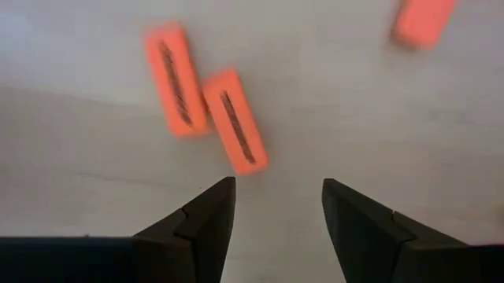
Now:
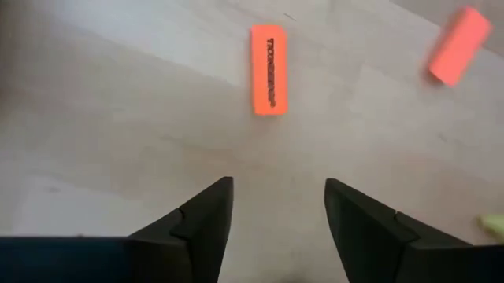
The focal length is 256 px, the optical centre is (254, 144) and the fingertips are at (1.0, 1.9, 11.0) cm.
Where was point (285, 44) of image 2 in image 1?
[186, 42]
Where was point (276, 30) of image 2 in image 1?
[169, 29]
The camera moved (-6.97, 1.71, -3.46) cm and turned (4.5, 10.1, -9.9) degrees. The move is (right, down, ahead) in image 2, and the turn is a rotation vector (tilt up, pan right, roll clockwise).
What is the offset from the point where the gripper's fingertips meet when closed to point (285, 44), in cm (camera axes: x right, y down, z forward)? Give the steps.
Same point in image 1: (186, 42)
Lens distortion: small
Without the rotation = (186, 42) rotated by (-4.5, -10.1, 9.9) degrees = (156, 45)
Parallax in x = 156 - 285 = -129 px
Pixels from centre = 156 - 254 = -98 px
Depth = (focal length · move right - pixels from centre · move ahead) / parallax = (256 · (-6.97) - (-98) · (-3.46)) / (-129) = (-1784.32 - 339.08) / (-129) = -2123.4 / (-129) = 16.5 cm
Right of the camera = (x - centre x) · depth / focal length = (285 - 254) · 16.5 / 256 = 2.0 cm
Down from the camera = (y - centre y) · depth / focal length = (44 - 144) · 16.5 / 256 = -6.4 cm
Offset = (right, down, depth) - fingertips = (2.0, -6.4, 16.5) - (1.0, 1.9, 11.0) = (1.0, -8.3, 5.5) cm
Would the fingertips close on that exact spot? no
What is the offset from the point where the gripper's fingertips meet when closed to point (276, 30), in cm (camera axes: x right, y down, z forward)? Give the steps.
Same point in image 1: (169, 29)
Lens distortion: small
Without the rotation = (169, 29) rotated by (-4.5, -10.1, 9.9) degrees = (140, 28)
Parallax in x = 140 - 276 = -136 px
Pixels from centre = 140 - 254 = -114 px
Depth = (focal length · move right - pixels from centre · move ahead) / parallax = (256 · (-6.97) - (-114) · (-3.46)) / (-136) = (-1784.32 - 394.44) / (-136) = -2178.76 / (-136) = 16.0 cm
Right of the camera = (x - centre x) · depth / focal length = (276 - 254) · 16.0 / 256 = 1.4 cm
Down from the camera = (y - centre y) · depth / focal length = (30 - 144) · 16.0 / 256 = -7.1 cm
Offset = (right, down, depth) - fingertips = (1.4, -7.1, 16.0) - (1.0, 1.9, 11.0) = (0.4, -9.0, 5.0) cm
Would the fingertips close on that exact spot? no
